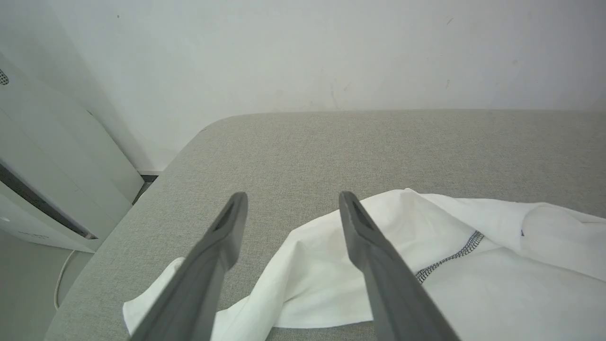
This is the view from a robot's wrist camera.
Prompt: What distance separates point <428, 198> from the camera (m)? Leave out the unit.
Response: 0.222

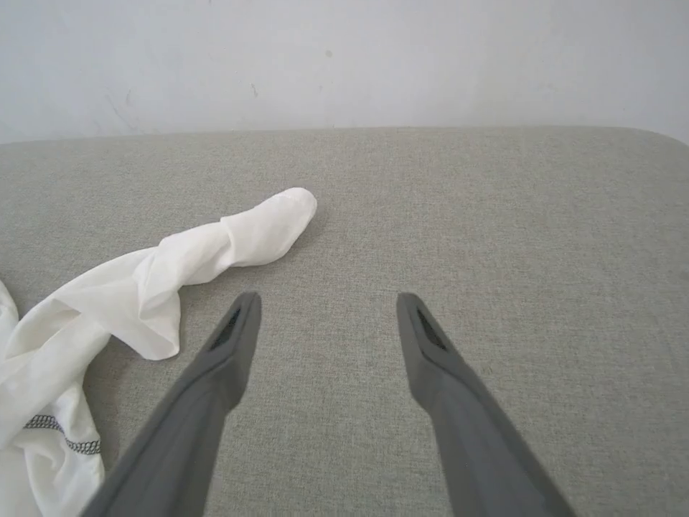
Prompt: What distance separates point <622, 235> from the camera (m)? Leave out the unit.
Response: 0.288

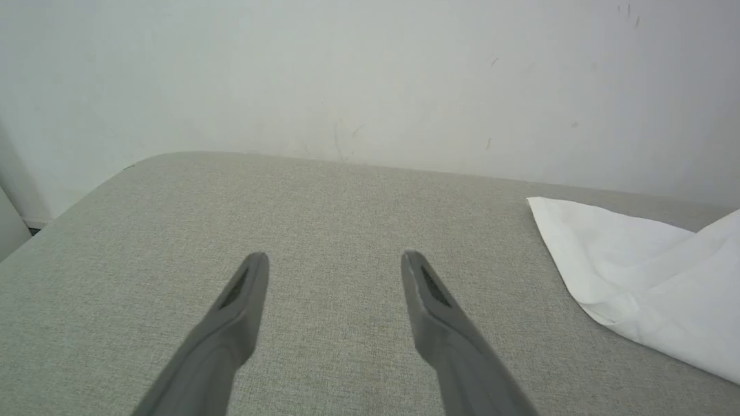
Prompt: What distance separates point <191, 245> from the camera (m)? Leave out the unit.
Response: 0.297

